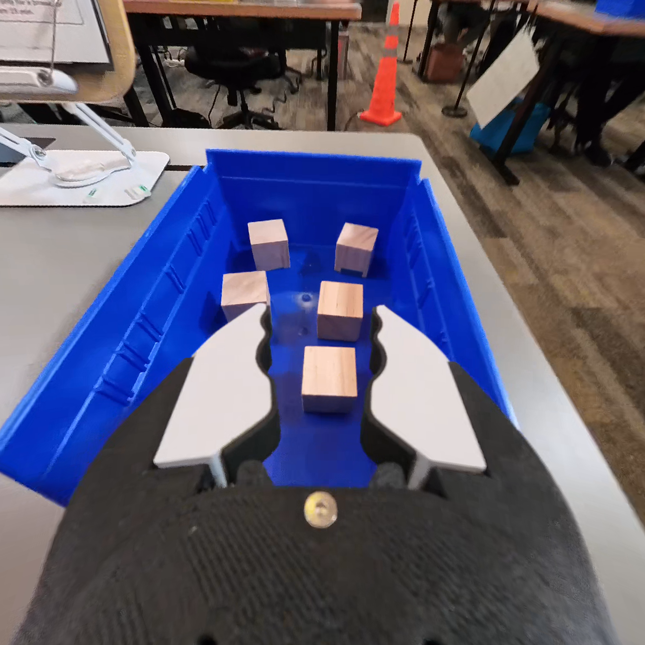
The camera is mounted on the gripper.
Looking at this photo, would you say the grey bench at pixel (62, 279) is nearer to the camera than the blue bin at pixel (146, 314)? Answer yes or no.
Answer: No
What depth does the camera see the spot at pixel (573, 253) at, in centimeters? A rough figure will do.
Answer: Approximately 146 cm
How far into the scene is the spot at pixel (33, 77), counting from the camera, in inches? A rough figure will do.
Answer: Approximately 10 in
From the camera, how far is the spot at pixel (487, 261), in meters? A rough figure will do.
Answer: Approximately 0.34 m
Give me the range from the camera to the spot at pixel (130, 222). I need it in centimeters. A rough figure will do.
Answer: Approximately 36 cm
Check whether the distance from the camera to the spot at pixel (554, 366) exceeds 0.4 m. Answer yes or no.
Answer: Yes
